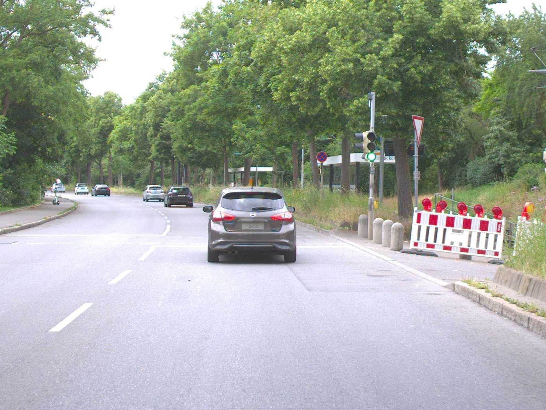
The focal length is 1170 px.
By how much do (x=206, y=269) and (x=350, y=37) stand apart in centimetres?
1514

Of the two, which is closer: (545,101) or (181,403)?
(181,403)

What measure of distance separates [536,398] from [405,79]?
2648 centimetres

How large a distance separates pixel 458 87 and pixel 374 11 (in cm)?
437

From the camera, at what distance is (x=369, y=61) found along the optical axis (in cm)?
3444

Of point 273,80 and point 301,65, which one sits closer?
point 301,65

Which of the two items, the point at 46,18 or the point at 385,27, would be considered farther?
the point at 46,18

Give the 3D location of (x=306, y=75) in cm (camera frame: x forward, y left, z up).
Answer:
(3505, -102, 386)

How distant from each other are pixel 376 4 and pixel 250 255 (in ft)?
48.4

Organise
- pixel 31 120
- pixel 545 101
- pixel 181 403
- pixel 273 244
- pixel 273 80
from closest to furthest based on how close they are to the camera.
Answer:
pixel 181 403, pixel 273 244, pixel 273 80, pixel 545 101, pixel 31 120

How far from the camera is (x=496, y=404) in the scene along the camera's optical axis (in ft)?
27.7

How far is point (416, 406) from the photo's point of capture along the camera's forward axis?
8.23 m

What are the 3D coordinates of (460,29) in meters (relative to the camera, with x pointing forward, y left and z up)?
(34.23, -5.51, 5.11)

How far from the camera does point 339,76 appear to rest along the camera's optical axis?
34.2m

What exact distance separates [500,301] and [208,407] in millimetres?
6860

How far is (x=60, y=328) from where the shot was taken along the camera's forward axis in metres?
12.4

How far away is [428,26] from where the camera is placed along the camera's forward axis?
116ft

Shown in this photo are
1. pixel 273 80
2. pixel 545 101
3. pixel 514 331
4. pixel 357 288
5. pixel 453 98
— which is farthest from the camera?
pixel 545 101

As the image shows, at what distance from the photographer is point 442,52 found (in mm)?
34865

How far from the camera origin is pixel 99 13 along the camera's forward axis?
2525 inches

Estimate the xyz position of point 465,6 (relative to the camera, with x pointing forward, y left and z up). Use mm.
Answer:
(34049, -5627, 5753)

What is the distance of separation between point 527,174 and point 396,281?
190ft

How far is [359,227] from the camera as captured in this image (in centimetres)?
3611
